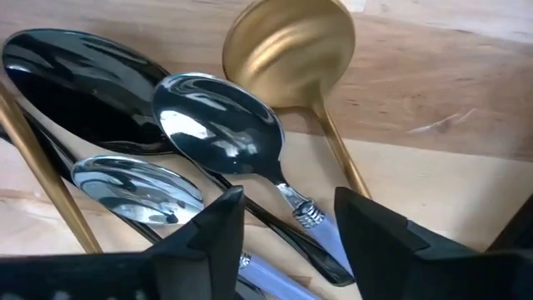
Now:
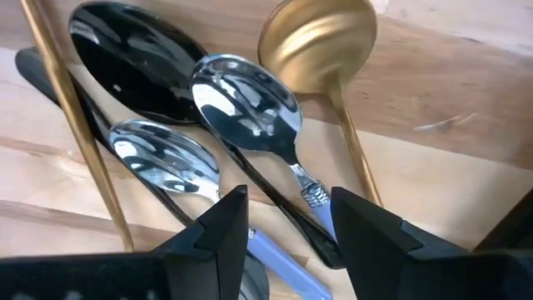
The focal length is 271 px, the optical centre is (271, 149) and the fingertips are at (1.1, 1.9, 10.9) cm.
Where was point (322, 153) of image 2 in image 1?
[310, 168]
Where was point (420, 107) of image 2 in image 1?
[414, 109]
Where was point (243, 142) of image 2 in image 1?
[223, 166]
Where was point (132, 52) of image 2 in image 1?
[78, 81]
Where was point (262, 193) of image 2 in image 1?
[252, 216]
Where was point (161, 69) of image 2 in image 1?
[117, 96]
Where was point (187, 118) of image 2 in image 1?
[156, 148]
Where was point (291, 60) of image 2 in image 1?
[262, 73]
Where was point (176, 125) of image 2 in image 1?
[146, 155]
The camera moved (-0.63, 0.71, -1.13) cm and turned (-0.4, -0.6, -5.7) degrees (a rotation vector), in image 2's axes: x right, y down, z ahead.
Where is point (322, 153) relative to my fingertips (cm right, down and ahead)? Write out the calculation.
Same point in image 1: (310, 168)
Lens distortion: small
With the camera's turn undone = (310, 168) rotated by (0.4, 0.6, 5.7) degrees = (311, 170)
Shift in y = 170 - 153 = 17 px
Pixels from centre = 170 - 149 = 21 px
Depth = (focal length * move down - pixels from centre * move ahead) / shift = (271 * 0.71 - 21 * (-1.13)) / 17 = (192.41 - (-23.73)) / 17 = 216.14 / 17 = 12.7 cm
Right of the camera = (x - centre x) * depth / focal length = (322 - 271) * 12.7 / 271 = 2.4 cm
Down from the camera = (y - centre y) * depth / focal length = (153 - 149) * 12.7 / 271 = 0.2 cm
Offset = (right, down, depth) - fingertips = (2.4, 0.2, 12.7) - (1.1, 1.9, 10.9) = (1.3, -1.7, 1.8) cm
Between the fingers? no
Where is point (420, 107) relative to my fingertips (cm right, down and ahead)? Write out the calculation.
Same point in image 1: (414, 109)
Lens distortion: small
With the camera's turn undone = (414, 109) rotated by (0.4, 0.6, 5.7) degrees = (421, 121)
Shift in y = 121 - 107 = 14 px
Pixels from centre = 121 - 149 = -28 px
Depth = (focal length * move down - pixels from centre * move ahead) / shift = (271 * 0.71 - (-28) * (-1.13)) / 14 = (192.41 - 31.64) / 14 = 160.77 / 14 = 11.5 cm
Right of the camera = (x - centre x) * depth / focal length = (420 - 271) * 11.5 / 271 = 6.3 cm
Down from the camera = (y - centre y) * depth / focal length = (107 - 149) * 11.5 / 271 = -1.8 cm
Offset = (right, down, depth) - fingertips = (6.3, -1.8, 11.5) - (1.1, 1.9, 10.9) = (5.2, -3.7, 0.6) cm
Between the fingers? no
